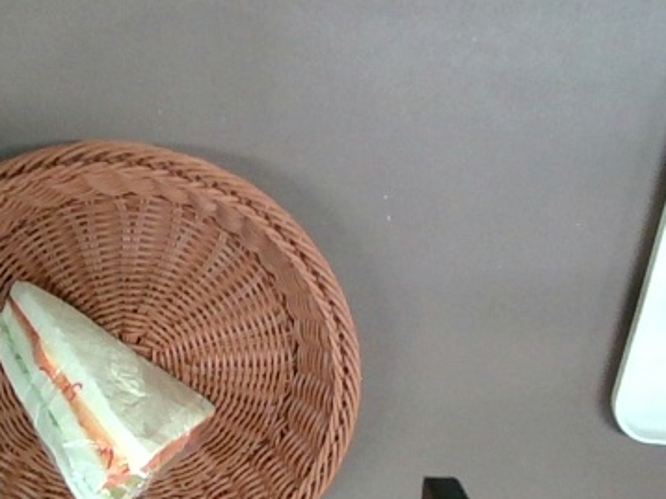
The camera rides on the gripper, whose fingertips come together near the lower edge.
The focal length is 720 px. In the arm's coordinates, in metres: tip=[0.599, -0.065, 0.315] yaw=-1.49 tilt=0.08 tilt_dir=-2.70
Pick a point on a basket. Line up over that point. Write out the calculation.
Basket: pixel (266, 300)
Where the gripper would land: (232, 227)
Offset right in the image ~ 0.021 m
Offset up in the image ~ -0.052 m
Image right, in the arm's axes = (cos(yaw), sin(yaw)) = (cos(-1.49), sin(-1.49)) = (0.081, -0.997)
Image up, in the arm's axes = (-sin(yaw), cos(yaw)) = (0.997, 0.081)
Move = offset right * image right + offset up * image up = 0.021 * (0.081, -0.997) + (-0.052) * (0.997, 0.081) = (-0.050, -0.025) m
Goal = tip + move = (0.599, -0.065) + (-0.050, -0.025) = (0.549, -0.090) m
Distance to move = sqrt((-0.050)**2 + (-0.025)**2) = 0.056 m
Already lined up (within 0.02 m)? 0.056 >= 0.02, so no
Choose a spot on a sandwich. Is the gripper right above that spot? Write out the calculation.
Sandwich: pixel (95, 404)
Where the gripper would land: (232, 227)
Offset right in the image ~ -0.076 m
Offset up in the image ~ -0.082 m
Image right, in the arm's axes = (cos(yaw), sin(yaw)) = (cos(-1.49), sin(-1.49)) = (0.081, -0.997)
Image up, in the arm's axes = (-sin(yaw), cos(yaw)) = (0.997, 0.081)
Move = offset right * image right + offset up * image up = -0.076 * (0.081, -0.997) + (-0.082) * (0.997, 0.081) = (-0.088, 0.069) m
Goal = tip + move = (0.599, -0.065) + (-0.088, 0.069) = (0.511, 0.004) m
Distance to move = sqrt((-0.088)**2 + 0.069**2) = 0.112 m
Lined up (within 0.02 m)? 0.112 >= 0.02, so no
